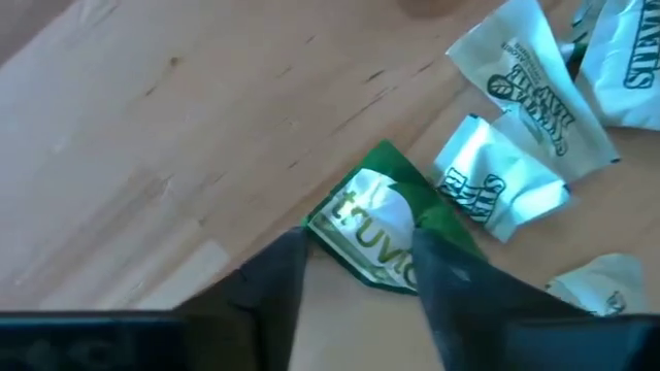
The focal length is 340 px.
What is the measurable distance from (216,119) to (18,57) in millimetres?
56

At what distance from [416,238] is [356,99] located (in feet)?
0.15

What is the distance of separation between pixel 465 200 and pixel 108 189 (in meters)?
0.11

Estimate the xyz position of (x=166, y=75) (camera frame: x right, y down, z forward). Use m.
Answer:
(-0.048, -0.033, 0.096)

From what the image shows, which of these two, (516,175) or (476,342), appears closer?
(476,342)

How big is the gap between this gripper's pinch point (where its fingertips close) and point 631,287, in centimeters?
9.3

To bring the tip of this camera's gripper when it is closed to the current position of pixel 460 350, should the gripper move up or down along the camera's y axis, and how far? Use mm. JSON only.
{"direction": "down", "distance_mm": 18}

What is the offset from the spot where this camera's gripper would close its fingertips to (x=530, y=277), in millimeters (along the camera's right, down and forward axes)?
(56, 11, 2)

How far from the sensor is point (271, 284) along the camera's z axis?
0.07 meters

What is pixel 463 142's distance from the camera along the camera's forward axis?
101mm

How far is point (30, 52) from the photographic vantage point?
92 mm

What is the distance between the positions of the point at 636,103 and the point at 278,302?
0.12 meters

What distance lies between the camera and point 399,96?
0.10 metres

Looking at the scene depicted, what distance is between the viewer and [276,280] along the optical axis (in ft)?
0.23

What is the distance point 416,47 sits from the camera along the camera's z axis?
10.0 cm

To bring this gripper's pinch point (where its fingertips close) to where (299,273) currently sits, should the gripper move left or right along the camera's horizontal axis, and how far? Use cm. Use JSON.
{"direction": "left", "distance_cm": 1.9}

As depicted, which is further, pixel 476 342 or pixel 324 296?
pixel 324 296

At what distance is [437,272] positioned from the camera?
3.40 inches

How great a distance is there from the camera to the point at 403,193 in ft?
0.30

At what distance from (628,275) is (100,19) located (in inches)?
7.26

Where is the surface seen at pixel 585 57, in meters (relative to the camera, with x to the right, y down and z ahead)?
(0.076, -0.039, 0.099)

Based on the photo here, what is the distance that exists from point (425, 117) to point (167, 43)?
0.08m

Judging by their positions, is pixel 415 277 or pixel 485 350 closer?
pixel 485 350

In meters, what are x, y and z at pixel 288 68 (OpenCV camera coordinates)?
(-0.013, -0.035, 0.098)

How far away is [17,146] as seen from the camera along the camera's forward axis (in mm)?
95
